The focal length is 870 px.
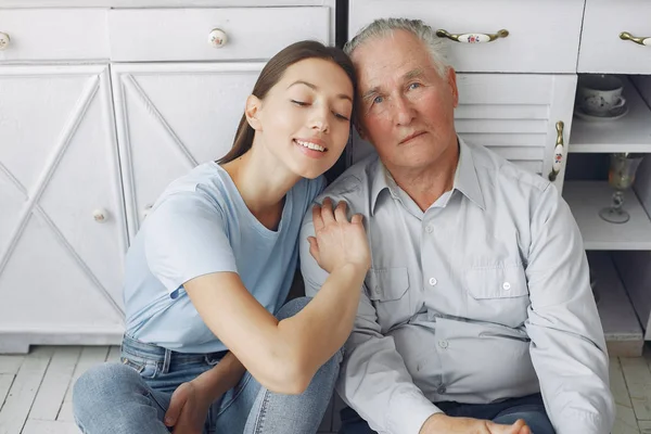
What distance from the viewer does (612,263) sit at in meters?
2.72

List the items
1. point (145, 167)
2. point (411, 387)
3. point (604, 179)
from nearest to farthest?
1. point (411, 387)
2. point (145, 167)
3. point (604, 179)

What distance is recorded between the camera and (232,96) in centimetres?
203

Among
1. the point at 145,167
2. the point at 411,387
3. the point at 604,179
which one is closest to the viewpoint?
the point at 411,387

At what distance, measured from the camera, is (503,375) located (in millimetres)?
1930

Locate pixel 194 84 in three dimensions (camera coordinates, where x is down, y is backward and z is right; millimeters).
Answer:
(-308, -2014, -303)

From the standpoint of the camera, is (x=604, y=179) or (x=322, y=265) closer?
(x=322, y=265)

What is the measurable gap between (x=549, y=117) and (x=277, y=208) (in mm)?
685

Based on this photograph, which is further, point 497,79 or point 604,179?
point 604,179

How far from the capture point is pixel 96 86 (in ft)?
6.62

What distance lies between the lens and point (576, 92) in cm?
234

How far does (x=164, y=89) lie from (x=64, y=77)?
231 millimetres

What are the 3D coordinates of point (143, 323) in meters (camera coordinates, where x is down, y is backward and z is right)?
(0.24, -1.92, -0.40)

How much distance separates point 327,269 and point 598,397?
610 millimetres

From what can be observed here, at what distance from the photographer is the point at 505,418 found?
184 cm

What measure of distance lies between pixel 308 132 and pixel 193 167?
18.0 inches

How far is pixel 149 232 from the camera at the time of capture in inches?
69.2

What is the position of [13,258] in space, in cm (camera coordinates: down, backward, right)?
(11, -225, -81)

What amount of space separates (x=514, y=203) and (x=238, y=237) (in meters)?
0.61

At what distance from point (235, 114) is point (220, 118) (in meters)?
0.04

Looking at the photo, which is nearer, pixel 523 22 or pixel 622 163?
pixel 523 22

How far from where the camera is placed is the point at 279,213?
77.3 inches

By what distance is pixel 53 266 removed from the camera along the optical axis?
2.26 m
